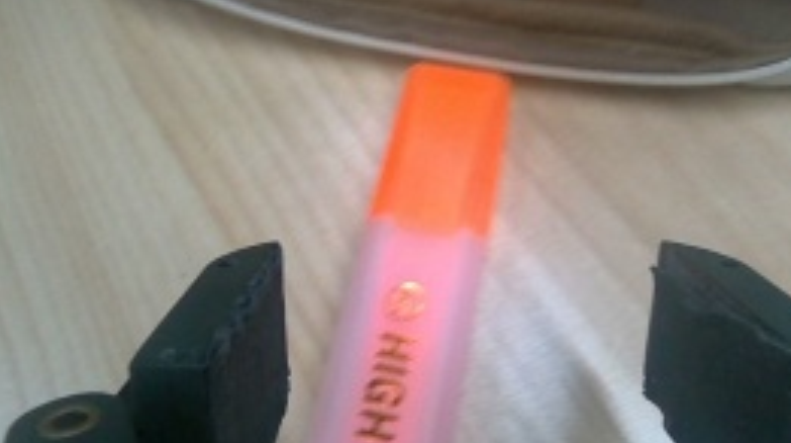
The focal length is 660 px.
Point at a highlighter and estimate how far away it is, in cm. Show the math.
Pixel: (416, 356)
Opposite edges: (337, 333), (463, 368)
Size in pixels = √((463 − 337)² + (368 − 333)²) = 131 px
Real size ≈ 2.3 cm
Distance = focal length × real size / size in pixels = 660 × 2.3 / 131 = 11.6 cm
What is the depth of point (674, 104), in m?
0.15
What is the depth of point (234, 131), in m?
0.15
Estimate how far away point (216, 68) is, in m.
0.16
